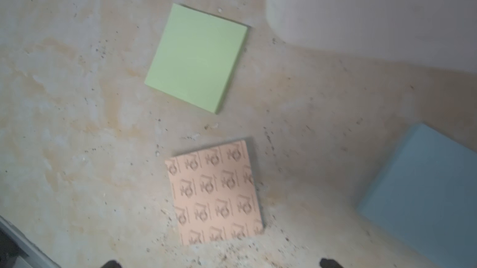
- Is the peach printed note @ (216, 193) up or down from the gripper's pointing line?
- Shift down.
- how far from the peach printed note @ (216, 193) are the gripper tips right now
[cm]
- My estimate: 9.2 cm.
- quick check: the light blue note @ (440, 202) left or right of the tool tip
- Should be right.
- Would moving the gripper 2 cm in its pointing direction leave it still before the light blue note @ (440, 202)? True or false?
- true
